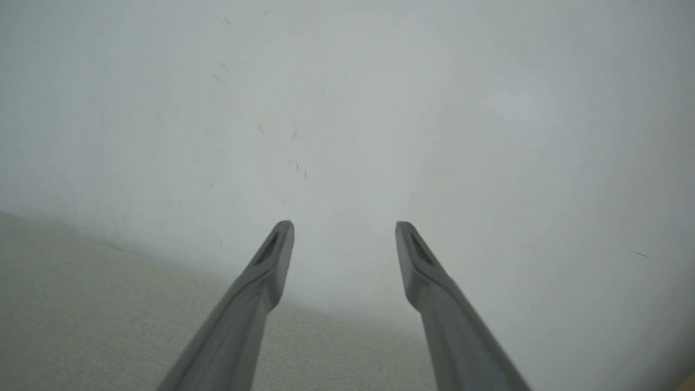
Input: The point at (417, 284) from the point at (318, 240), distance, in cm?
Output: about 45.8 centimeters
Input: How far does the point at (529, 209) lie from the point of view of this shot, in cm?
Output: about 45.5 centimeters
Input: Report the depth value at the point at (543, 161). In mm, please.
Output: about 429 millimeters
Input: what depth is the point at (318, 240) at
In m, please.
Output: about 0.528 meters
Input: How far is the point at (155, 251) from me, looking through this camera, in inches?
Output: about 23.0 inches
